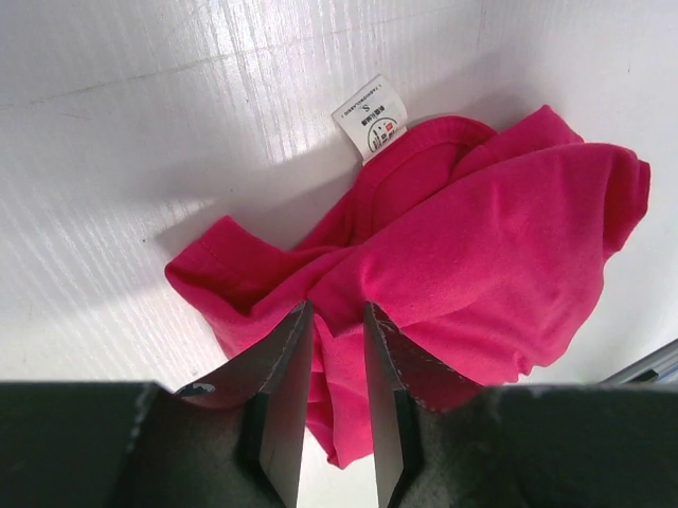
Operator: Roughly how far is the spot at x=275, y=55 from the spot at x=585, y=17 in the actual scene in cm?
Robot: 14.9
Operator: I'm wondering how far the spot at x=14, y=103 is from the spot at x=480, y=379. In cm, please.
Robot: 23.9
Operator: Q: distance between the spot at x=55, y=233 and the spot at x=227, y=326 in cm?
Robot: 6.8
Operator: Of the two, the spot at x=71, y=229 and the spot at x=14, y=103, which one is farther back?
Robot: spot at x=71, y=229
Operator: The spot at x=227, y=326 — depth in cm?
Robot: 15.0
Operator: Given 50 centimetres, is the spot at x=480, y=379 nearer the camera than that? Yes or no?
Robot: yes
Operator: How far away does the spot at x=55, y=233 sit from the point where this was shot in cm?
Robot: 14.4
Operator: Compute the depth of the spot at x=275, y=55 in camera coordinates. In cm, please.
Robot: 14.2
